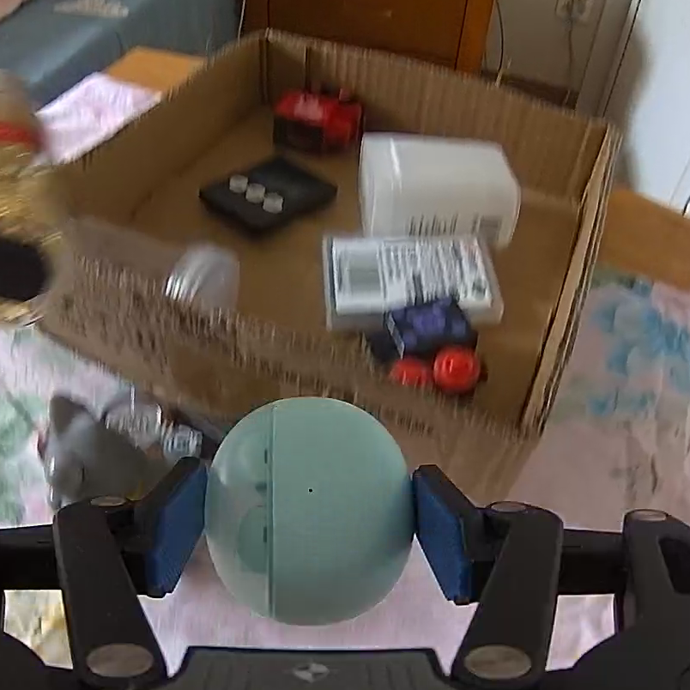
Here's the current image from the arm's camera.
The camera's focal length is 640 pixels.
> In pixel coordinates where y counts downward from the top row, which of the pale teal egg-shaped plastic toy or the red toy car has the smaller y value?
the red toy car
> If the rule is 'grab the pale teal egg-shaped plastic toy unless it is closer to the camera than the red toy car', should the pale teal egg-shaped plastic toy be grabbed?
no
